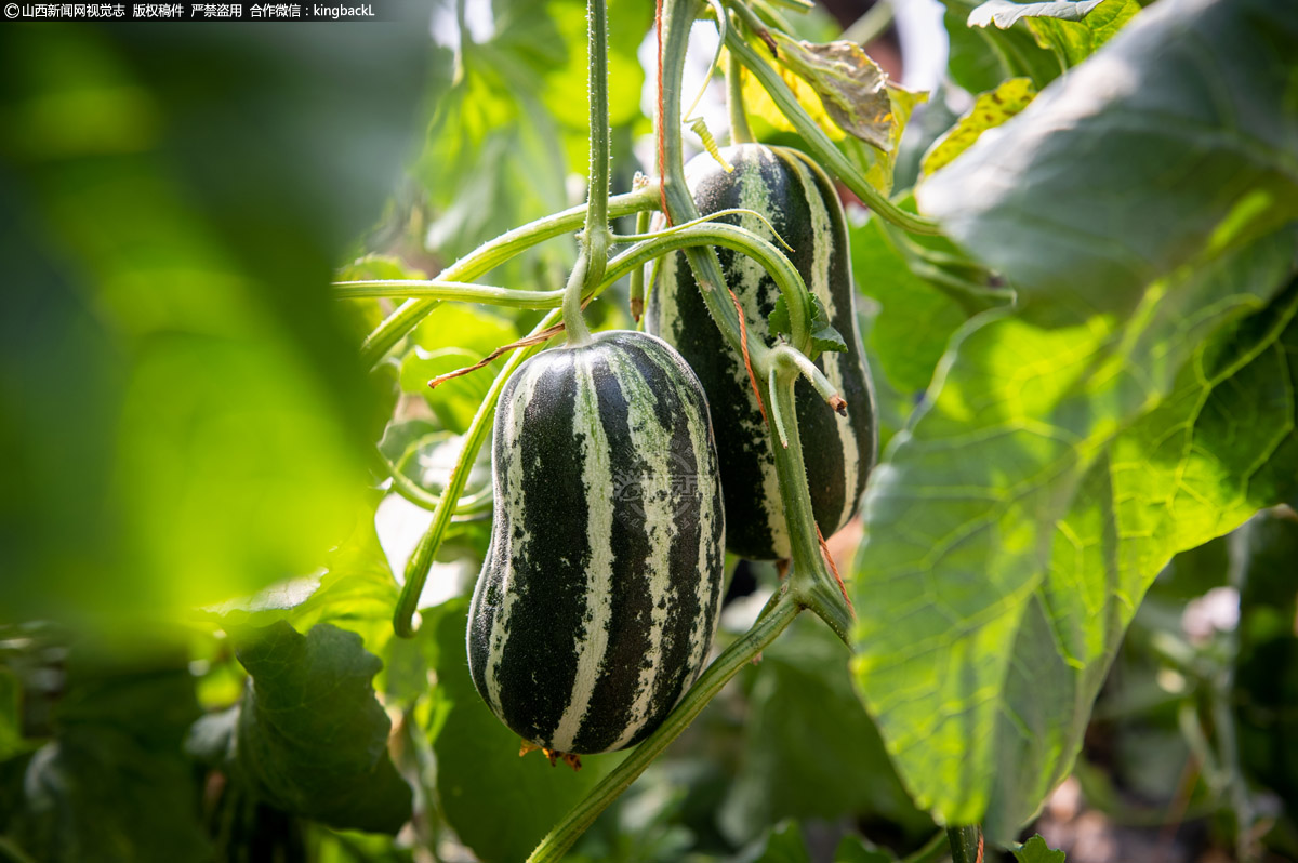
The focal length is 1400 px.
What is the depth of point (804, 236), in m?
0.59
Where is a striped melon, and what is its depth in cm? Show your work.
Position in the image: (597, 545)
Opposite edges: (573, 752), (621, 331)
Span in the image = sqrt((621 - 573)^2 + (752 - 331)^2) = 424 px
True span: about 16.0 cm
Distance = focal length * true span / span in the image = 1400 * 16.0 / 424 = 52.8 cm
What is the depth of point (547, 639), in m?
0.53
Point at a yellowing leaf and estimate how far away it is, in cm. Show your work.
Position in the image: (845, 85)
Opposite edges: (777, 31), (891, 131)
Span in the image = sqrt((891 - 777)^2 + (131 - 31)^2) = 152 px
True span: about 6.9 cm
Distance = focal length * true span / span in the image = 1400 * 6.9 / 152 = 63.6 cm
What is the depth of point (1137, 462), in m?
0.50
